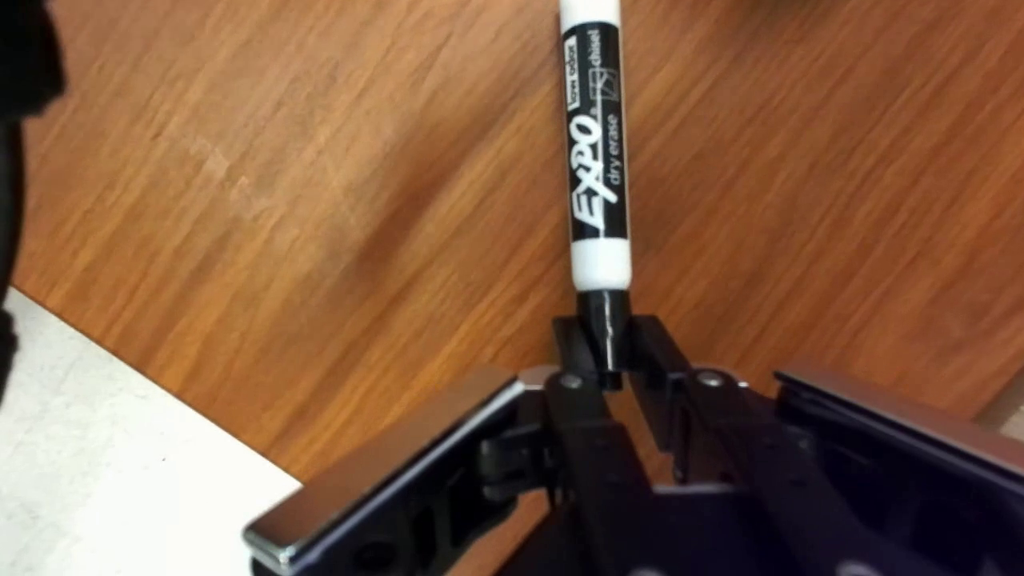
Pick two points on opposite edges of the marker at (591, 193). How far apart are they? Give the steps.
Real span ≈ 1.6 cm
Edges: (569, 194), (627, 192)
Span in the image = √((627 - 569)² + (194 - 192)²) = 58 px
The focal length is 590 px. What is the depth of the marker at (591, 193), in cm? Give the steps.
Distance = focal length × real span / span in the image = 590 × 1.6 / 58 = 16.3 cm
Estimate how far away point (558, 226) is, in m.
0.196
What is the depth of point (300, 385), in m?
0.205
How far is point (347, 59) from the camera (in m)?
0.190
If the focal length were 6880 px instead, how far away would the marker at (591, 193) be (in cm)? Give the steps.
Distance = focal length × real span / span in the image = 6880 × 1.6 / 58 = 189.8 cm
